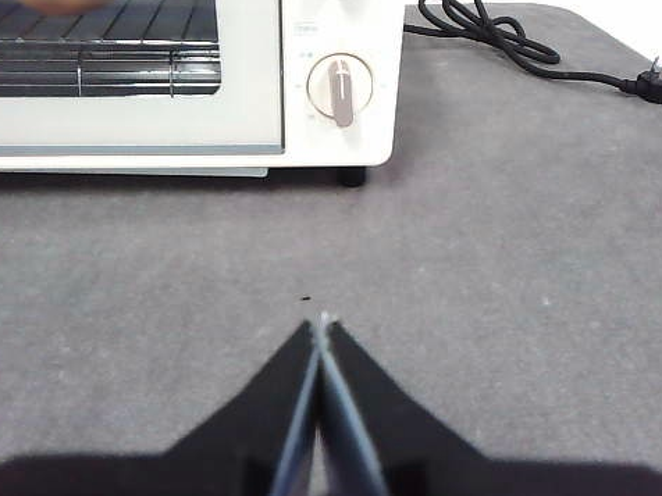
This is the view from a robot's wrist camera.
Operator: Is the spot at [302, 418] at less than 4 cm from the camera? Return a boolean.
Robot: false
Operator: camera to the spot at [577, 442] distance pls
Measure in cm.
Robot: about 25.6 cm
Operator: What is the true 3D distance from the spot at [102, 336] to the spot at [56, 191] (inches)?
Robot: about 5.5 in
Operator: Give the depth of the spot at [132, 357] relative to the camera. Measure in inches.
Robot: about 11.0 in
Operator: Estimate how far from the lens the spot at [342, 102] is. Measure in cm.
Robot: about 33.8 cm
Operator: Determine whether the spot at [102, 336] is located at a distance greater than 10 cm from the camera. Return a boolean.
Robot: true
